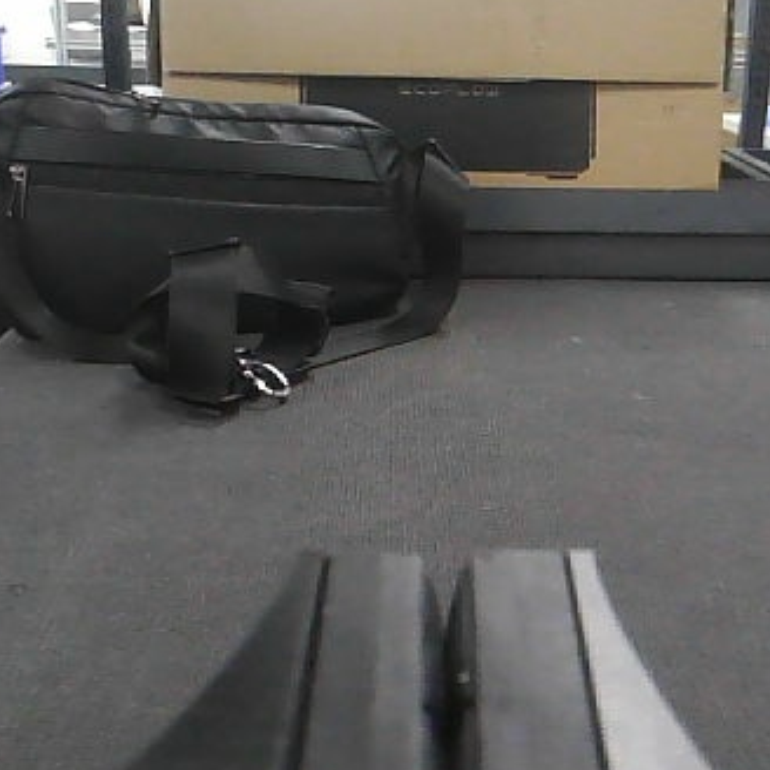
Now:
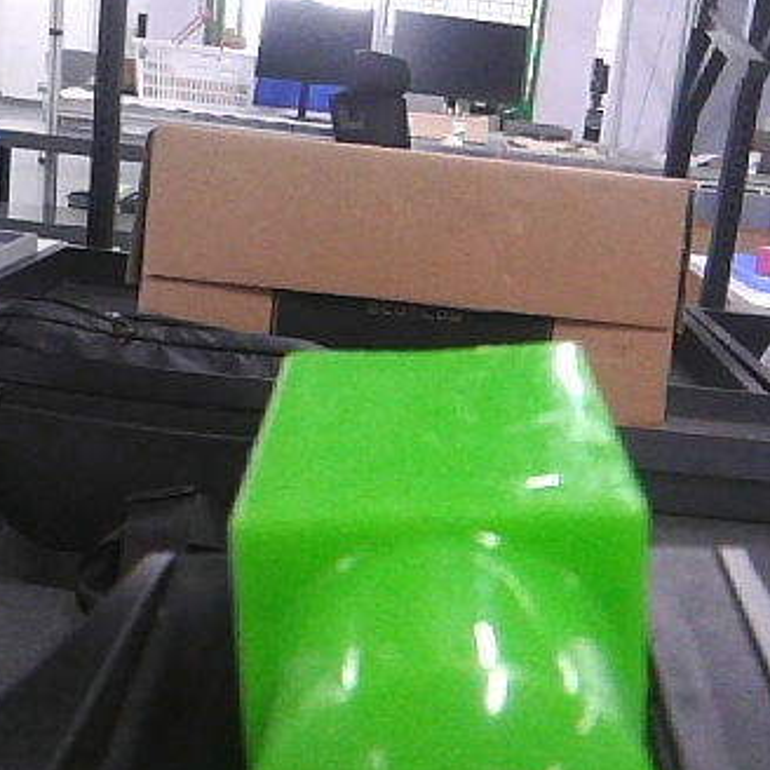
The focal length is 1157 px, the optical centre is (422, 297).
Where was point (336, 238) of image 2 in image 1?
[360, 15]
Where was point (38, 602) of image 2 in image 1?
[89, 372]
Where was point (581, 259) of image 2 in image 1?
[619, 15]
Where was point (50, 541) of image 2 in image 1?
[95, 325]
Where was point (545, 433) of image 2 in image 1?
moved
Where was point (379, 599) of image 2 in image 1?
out of view
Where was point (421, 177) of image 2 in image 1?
out of view
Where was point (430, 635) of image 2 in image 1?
out of view
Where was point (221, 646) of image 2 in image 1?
on the gripper
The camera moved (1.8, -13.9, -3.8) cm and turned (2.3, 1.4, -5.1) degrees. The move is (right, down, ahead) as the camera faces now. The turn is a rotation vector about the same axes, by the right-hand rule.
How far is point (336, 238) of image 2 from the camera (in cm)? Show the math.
Same point in image 1: (360, 15)
Lens distortion: small
With the camera's turn undone = (360, 15) rotated by (-2.3, -1.4, 5.1) degrees = (355, 58)
Parallax in y = 58 - 238 = -180 px
Pixels from centre = 58 - 297 = -239 px
Depth = (focal length * move down - pixels from centre * move ahead) / parallax = (1157 * (-13.9) - (-239) * (-3.8)) / (-180) = (-16082.3 - 908.2) / (-180) = -16990.5 / (-180) = 94.4 cm
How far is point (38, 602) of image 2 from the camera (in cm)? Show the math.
Same point in image 1: (89, 372)
Lens distortion: small
With the camera's turn undone = (89, 372) rotated by (-2.3, -1.4, 5.1) degrees = (50, 388)
Parallax in y = 388 - 602 = -214 px
Pixels from centre = 388 - 297 = 91 px
Depth = (focal length * move down - pixels from centre * move ahead) / parallax = (1157 * (-13.9) - 91 * (-3.8)) / (-214) = (-16082.3 - (-345.8)) / (-214) = -15736.5 / (-214) = 73.5 cm
